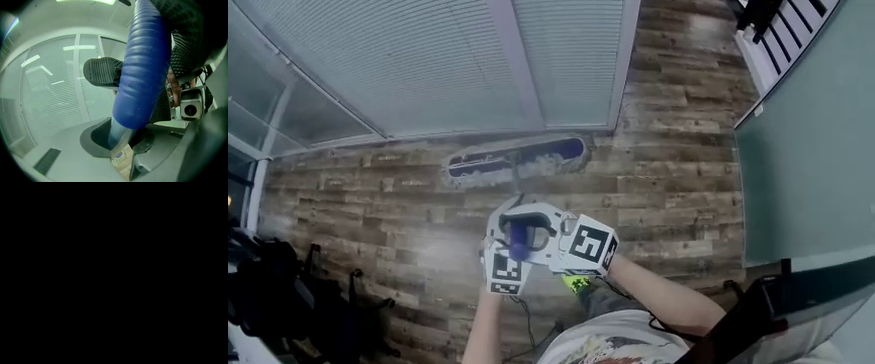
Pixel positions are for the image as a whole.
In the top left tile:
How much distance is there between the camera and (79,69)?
681 mm

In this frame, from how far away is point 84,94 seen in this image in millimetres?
682

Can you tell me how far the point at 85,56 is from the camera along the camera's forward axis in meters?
0.74

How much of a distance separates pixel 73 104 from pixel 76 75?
40.4cm

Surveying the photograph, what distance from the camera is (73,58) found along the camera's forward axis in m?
0.64

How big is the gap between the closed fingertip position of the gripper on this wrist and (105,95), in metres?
0.74

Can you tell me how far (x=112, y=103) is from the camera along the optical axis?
86.2 centimetres

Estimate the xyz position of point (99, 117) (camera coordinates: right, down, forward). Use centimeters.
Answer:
(-23.1, 39.9, 73.4)

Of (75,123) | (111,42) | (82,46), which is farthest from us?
(111,42)

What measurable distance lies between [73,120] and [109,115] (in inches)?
21.07

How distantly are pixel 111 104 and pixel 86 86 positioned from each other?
470 mm

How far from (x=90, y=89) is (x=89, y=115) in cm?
37.6

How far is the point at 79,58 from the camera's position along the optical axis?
686 millimetres

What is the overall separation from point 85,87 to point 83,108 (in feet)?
0.98

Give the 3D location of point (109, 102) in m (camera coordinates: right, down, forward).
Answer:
(-0.089, 0.188, 0.843)

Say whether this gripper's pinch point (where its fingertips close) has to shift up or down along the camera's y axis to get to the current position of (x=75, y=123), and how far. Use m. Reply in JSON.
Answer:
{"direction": "down", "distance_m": 0.387}

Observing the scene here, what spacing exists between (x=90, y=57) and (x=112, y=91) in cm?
70.0

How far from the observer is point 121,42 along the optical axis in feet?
3.95

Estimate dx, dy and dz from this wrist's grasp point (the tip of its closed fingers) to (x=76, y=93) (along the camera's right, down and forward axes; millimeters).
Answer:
(-534, -15, 520)

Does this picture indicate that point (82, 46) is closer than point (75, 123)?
No

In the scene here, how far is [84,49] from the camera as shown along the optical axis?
2.413ft

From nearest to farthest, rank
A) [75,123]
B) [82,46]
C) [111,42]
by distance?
[75,123] < [82,46] < [111,42]

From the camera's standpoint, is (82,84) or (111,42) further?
(111,42)

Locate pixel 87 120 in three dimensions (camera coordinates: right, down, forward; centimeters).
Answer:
(-39.2, 42.0, 64.6)

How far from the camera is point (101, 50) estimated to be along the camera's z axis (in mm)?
881

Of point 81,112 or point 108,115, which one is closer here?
point 81,112
